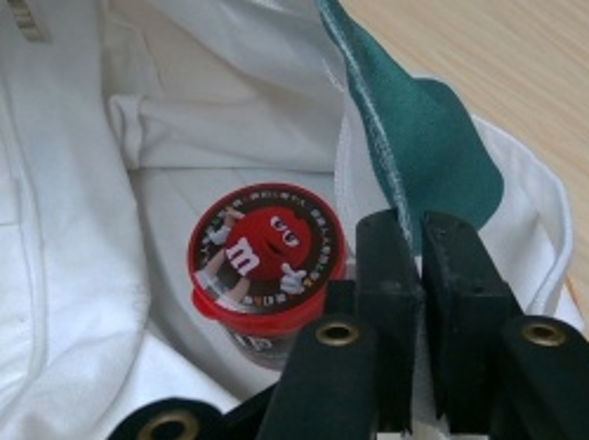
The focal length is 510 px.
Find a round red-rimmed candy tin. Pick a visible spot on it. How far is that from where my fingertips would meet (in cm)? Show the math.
Where the fingertips would meet: at (407, 250), depth ≈ 11.2 cm
Round red-rimmed candy tin: at (265, 250), depth ≈ 20.7 cm
Ahead = object depth - fingertip depth = 20.7 - 11.2 = 9.5 cm
Right of the fingertips ≈ -5.0 cm
Down from the fingertips ≈ 0.6 cm
Straight-line distance = √(ahead² + right² + down²) = √(9.5² + (-5.0)² + 0.6²) = 10.8 cm
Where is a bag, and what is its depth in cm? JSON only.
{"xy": [156, 74], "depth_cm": 28.9}
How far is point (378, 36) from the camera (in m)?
0.390
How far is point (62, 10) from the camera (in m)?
0.262
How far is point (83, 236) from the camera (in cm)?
26.4
